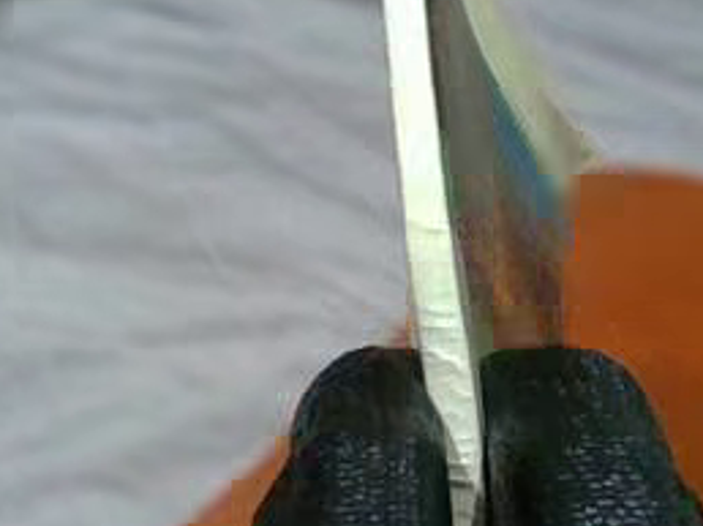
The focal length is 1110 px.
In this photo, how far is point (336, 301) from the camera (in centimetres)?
57.9

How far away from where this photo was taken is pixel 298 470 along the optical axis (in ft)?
0.249

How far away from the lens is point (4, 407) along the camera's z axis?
0.505 m

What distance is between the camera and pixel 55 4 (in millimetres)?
890

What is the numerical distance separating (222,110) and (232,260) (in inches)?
7.50

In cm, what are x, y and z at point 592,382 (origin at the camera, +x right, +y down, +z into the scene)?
(1.7, 0.9, 7.9)

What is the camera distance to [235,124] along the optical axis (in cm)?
74.9

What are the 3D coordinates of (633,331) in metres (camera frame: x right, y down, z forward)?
(0.100, 0.025, 0.389)

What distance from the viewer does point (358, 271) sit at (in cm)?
60.1

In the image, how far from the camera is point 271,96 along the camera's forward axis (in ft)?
2.578

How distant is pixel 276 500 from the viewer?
0.249ft

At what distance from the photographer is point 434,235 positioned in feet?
0.297

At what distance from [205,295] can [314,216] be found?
0.097m

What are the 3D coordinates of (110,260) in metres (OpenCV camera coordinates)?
(-0.132, -0.001, 0.610)
